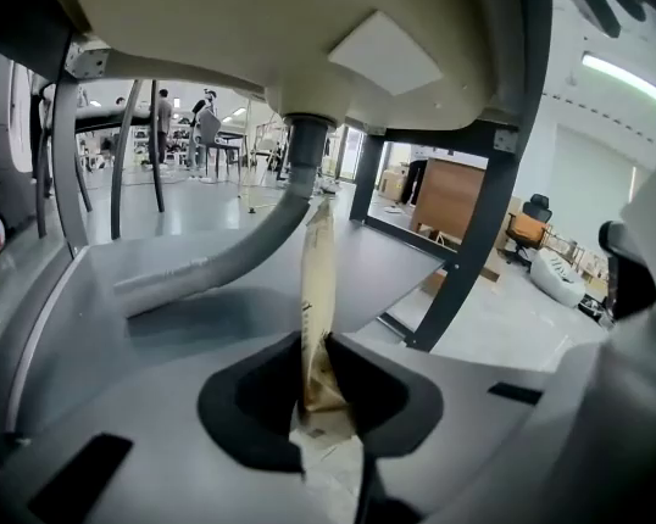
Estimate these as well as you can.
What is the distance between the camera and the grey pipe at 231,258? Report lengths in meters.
0.163 meters.
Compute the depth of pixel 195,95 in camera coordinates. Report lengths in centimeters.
283.0 centimeters.
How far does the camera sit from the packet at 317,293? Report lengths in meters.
0.100 meters.
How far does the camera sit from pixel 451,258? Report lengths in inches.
14.6 inches.
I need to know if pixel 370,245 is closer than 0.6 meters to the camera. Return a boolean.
True
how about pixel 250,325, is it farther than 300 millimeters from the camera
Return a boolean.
False
